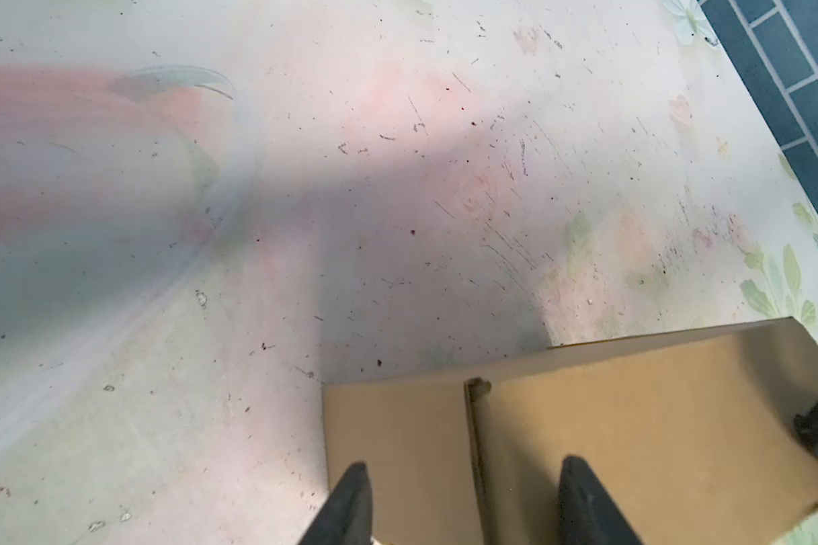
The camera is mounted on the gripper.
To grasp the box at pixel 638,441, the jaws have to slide right.
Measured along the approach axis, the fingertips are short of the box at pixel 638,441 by 1.5cm.
